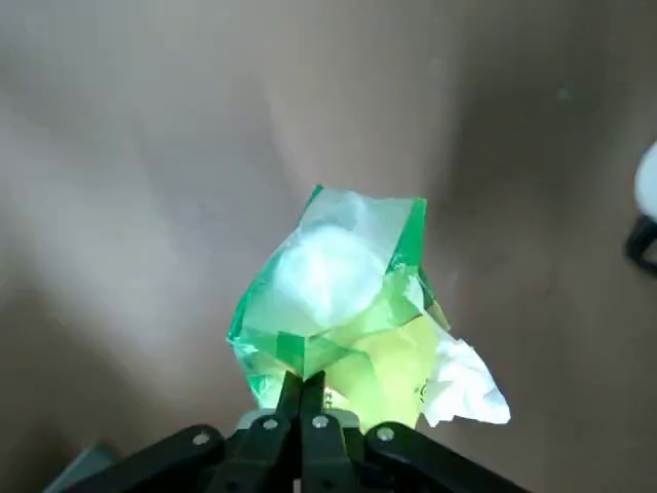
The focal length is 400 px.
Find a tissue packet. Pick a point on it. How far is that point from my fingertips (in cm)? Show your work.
Where the fingertips would meet: pixel (308, 387), depth ~ 15.6 cm
Tissue packet: pixel (341, 303), depth ~ 14.5 cm
Forward = object depth - fingertip depth = 14.5 - 15.6 = -1.1 cm
Right of the fingertips ~ 1.3 cm
Down from the fingertips ~ -3.5 cm
Straight-line distance = sqrt(forward**2 + right**2 + down**2) = sqrt((-1.1)**2 + 1.3**2 + (-3.5)**2) = 3.9 cm
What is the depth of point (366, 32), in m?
0.295
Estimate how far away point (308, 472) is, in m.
0.082
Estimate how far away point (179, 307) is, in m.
0.400
